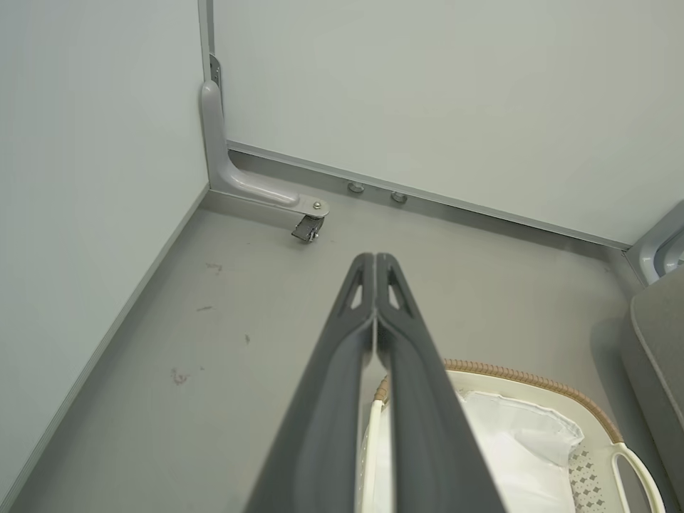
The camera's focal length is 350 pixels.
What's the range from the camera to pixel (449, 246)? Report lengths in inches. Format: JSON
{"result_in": 28.9}
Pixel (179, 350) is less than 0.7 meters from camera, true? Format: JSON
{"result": true}
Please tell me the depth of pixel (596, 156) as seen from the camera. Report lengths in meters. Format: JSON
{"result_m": 0.601}
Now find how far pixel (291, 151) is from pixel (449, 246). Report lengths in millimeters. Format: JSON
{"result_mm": 383}
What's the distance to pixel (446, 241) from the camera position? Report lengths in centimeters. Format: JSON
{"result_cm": 74.3}
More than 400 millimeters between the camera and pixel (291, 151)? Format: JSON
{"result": true}
